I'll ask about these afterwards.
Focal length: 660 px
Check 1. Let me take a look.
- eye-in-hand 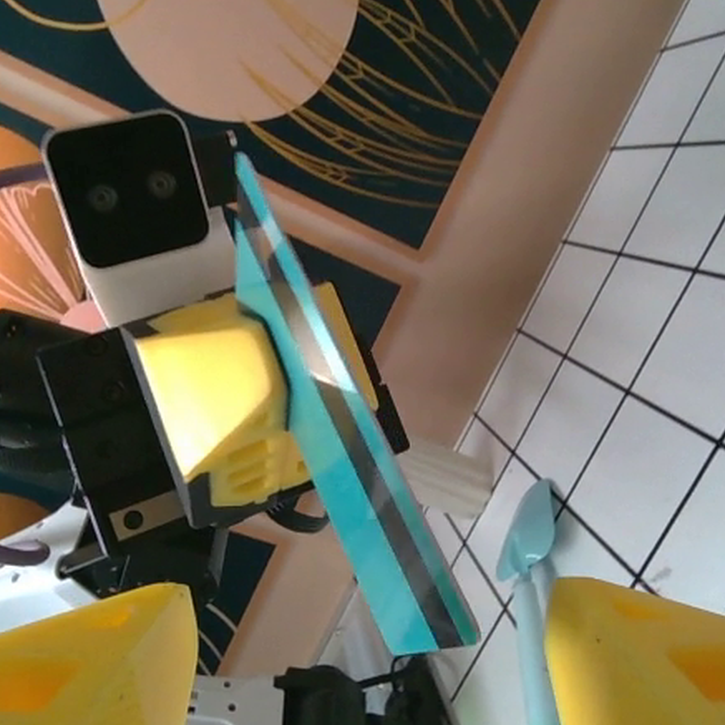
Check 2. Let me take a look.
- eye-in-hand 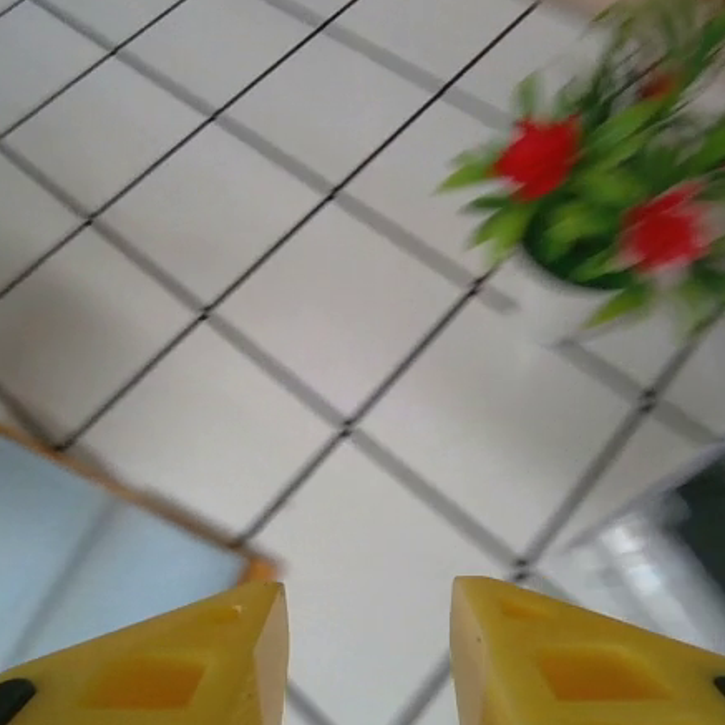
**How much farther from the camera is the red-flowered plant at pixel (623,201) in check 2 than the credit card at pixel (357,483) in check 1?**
112 millimeters

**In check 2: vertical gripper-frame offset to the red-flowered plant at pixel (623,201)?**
28 millimeters up

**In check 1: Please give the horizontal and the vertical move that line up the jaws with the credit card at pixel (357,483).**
2 millimeters to the left, 13 millimeters up

